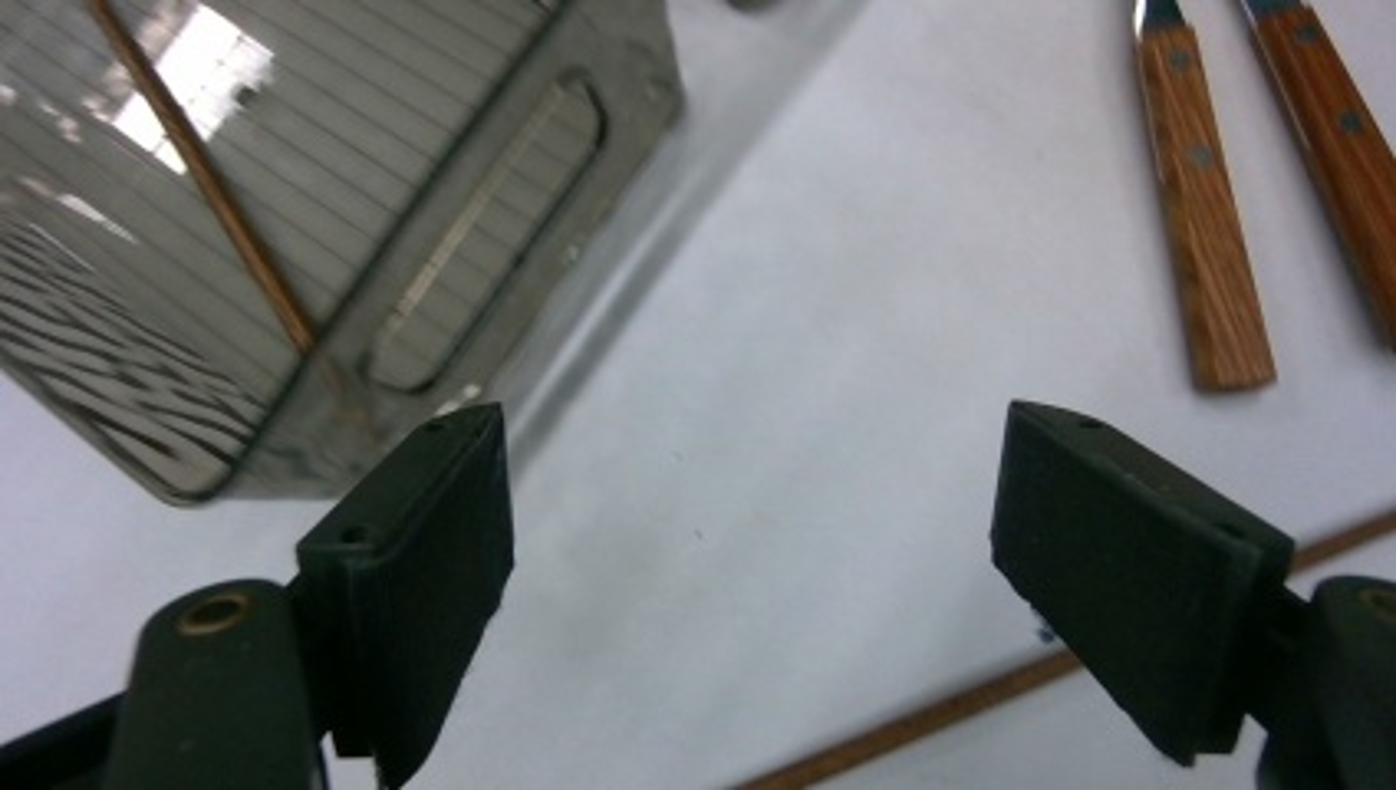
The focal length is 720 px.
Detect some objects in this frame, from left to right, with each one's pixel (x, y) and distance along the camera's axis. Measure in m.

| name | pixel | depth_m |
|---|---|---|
| wooden handled knife | [1209, 258] | 0.183 |
| wooden handled knife | [1348, 156] | 0.180 |

